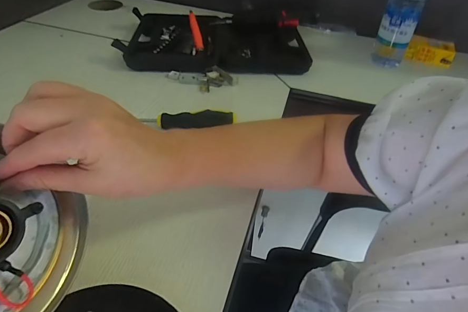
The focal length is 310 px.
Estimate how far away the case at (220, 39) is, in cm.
62.6
